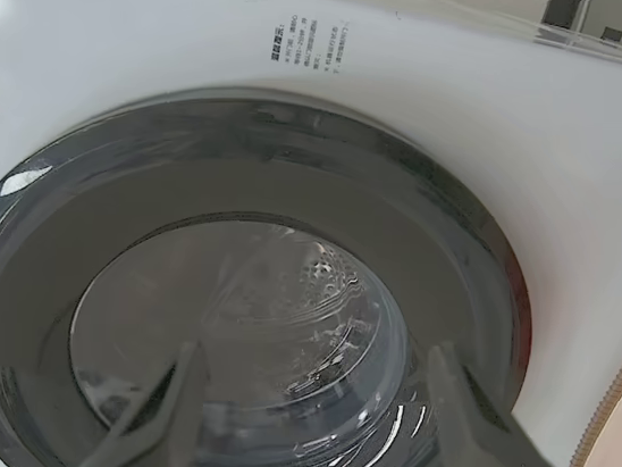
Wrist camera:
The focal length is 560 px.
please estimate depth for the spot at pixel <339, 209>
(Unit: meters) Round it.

0.37

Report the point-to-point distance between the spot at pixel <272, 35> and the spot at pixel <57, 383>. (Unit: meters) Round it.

0.33

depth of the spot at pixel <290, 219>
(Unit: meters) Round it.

0.38

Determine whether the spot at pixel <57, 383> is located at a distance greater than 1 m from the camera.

No

